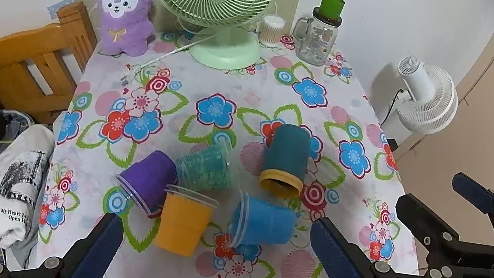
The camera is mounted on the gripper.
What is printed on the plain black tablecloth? The tablecloth isn't plain black; it is a pale one with a colorful flower pattern.
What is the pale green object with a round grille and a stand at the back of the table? A fan
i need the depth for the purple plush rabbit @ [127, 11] 16.1 inches
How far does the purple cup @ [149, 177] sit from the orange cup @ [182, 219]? 2.9 inches
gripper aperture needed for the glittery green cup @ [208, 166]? 2.9 inches
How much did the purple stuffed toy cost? The photo can't tell us what the purple stuffed toy cost.
